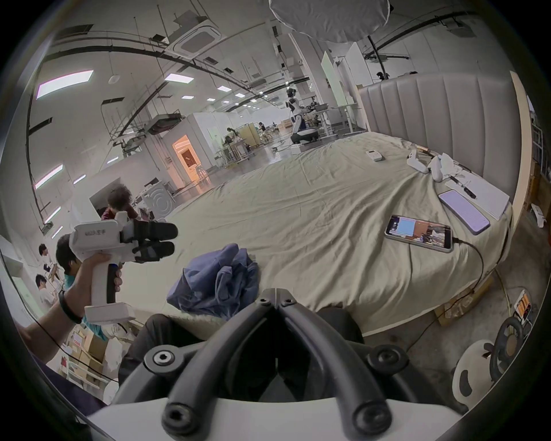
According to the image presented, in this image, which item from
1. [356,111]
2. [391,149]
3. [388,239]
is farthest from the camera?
[356,111]

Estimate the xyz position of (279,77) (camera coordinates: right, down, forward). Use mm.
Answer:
(163, -6471, 5512)

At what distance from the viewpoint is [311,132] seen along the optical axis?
362.1 cm

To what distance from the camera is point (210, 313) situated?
0.296 m

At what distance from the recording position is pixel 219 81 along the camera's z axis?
5.305m

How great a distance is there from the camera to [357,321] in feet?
0.757

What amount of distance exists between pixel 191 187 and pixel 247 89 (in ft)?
16.924

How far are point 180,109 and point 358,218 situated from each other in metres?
8.774

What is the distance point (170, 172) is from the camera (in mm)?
6623

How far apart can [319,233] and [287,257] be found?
3.87 inches

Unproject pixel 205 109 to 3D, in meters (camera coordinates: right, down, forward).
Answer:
(-3.331, -5.273, 6.103)

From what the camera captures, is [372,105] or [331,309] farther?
[372,105]

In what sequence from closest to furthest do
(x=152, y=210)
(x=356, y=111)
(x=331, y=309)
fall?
(x=331, y=309) < (x=152, y=210) < (x=356, y=111)

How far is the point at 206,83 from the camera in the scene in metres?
5.225

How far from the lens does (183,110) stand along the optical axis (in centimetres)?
571.8

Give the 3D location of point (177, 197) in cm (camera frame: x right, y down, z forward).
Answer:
(-383.1, -89.8, 559.9)

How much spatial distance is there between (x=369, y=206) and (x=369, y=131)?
3.345 ft

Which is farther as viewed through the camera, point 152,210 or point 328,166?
point 152,210

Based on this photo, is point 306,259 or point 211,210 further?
point 211,210

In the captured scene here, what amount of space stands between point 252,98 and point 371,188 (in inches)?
311.37

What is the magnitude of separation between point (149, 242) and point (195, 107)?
337.17 inches

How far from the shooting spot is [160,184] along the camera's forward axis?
2540 mm

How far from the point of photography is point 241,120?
256.92 inches
